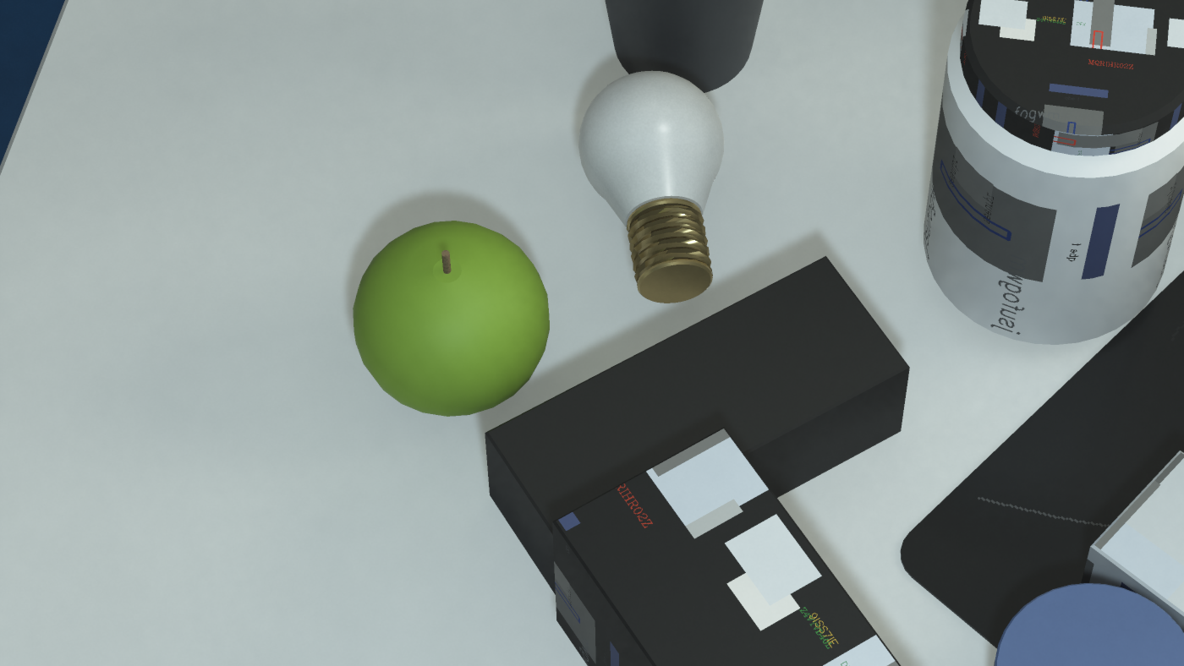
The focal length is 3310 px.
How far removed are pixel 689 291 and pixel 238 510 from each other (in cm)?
16.3

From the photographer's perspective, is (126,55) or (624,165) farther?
(126,55)

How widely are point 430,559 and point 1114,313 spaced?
23.7 cm

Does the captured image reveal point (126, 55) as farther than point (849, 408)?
Yes

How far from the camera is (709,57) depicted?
1.129m

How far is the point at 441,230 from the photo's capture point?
105.9 centimetres

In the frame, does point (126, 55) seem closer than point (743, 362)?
No

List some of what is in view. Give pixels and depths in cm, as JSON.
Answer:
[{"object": "bulb", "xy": [656, 176], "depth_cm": 108.5}]

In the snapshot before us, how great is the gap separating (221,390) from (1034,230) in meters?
0.272

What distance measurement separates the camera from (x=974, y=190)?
40.82 inches

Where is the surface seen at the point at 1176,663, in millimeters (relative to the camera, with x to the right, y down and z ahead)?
(176, 99, 995)

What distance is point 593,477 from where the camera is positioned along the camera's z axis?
1.024 m

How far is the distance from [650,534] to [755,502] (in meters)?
0.033

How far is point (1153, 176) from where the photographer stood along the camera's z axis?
101.4cm

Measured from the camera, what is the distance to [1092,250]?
40.96 inches

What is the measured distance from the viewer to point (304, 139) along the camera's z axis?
1.143 meters

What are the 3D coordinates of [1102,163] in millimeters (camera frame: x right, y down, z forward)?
(155, -51, 1003)

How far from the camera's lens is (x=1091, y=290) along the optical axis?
106.1 centimetres
